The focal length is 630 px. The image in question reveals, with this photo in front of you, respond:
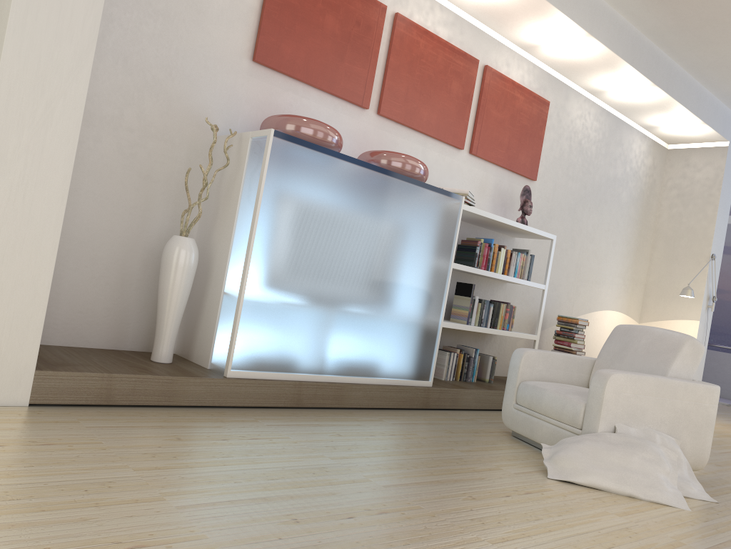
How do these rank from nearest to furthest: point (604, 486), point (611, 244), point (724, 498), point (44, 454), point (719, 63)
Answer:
point (44, 454), point (604, 486), point (724, 498), point (719, 63), point (611, 244)

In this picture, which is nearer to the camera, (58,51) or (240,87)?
(58,51)

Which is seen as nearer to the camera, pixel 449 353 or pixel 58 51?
pixel 58 51

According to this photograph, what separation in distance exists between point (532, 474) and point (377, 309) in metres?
1.44

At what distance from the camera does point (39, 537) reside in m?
1.63

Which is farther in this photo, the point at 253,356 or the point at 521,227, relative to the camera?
the point at 521,227

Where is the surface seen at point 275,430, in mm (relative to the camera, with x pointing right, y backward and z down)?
(-448, -3168, 780)

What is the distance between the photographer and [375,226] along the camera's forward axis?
4.07 metres

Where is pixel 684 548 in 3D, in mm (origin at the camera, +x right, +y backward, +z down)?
(1239, -2460, 1064)

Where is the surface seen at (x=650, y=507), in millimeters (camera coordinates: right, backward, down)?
(1343, -2980, 1094)

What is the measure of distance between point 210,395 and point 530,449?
191 cm

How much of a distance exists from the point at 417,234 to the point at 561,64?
295 centimetres

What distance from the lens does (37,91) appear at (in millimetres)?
2711

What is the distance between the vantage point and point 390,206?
4.13 m

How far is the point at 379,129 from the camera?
4896 mm

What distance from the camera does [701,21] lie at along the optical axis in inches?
217

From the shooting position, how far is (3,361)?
2.73 metres

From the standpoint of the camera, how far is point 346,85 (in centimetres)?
461

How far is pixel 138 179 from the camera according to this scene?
3.73m

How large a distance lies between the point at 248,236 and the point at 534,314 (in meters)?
3.83

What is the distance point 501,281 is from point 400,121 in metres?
1.93

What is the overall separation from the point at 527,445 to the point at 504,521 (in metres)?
1.58

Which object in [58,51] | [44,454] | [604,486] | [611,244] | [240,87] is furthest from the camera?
[611,244]
